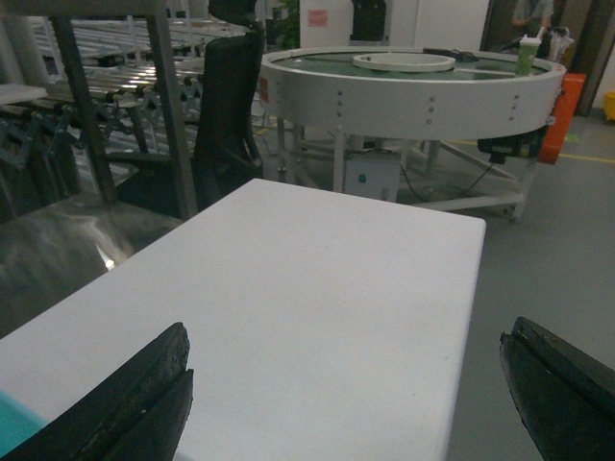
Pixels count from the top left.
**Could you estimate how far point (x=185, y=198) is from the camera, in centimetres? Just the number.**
119.4

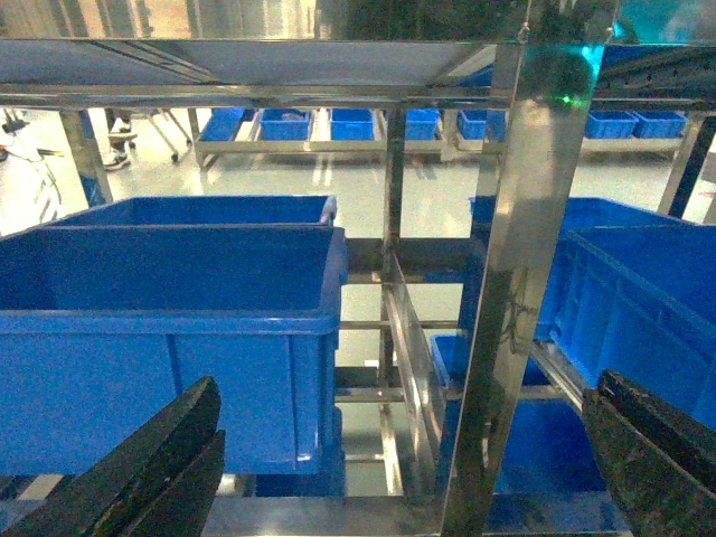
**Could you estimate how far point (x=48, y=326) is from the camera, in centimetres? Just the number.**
35.4

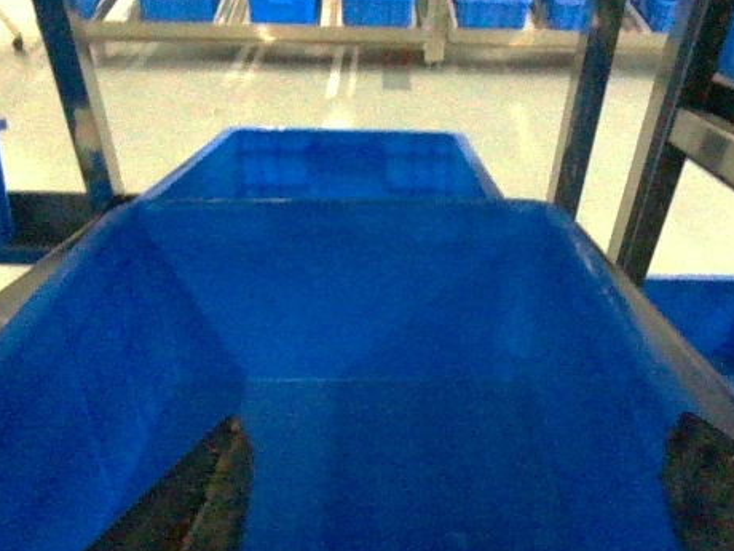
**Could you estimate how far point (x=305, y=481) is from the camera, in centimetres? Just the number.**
45.6

